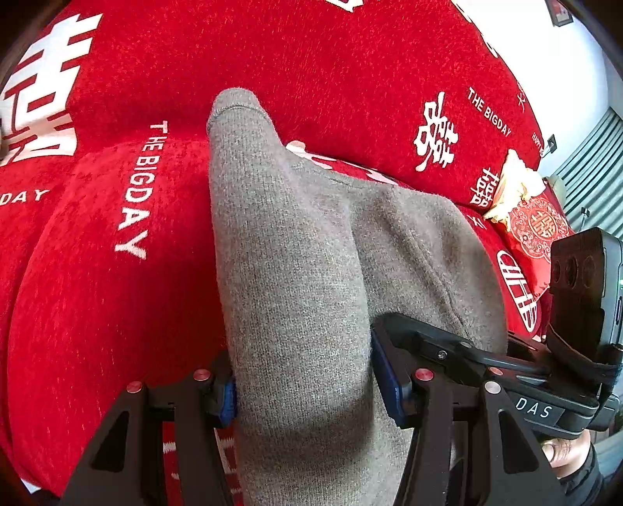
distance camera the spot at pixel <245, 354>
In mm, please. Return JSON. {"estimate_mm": 80}
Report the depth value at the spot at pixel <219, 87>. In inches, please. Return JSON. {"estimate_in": 10.2}
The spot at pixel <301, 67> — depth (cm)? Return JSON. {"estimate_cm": 27.4}
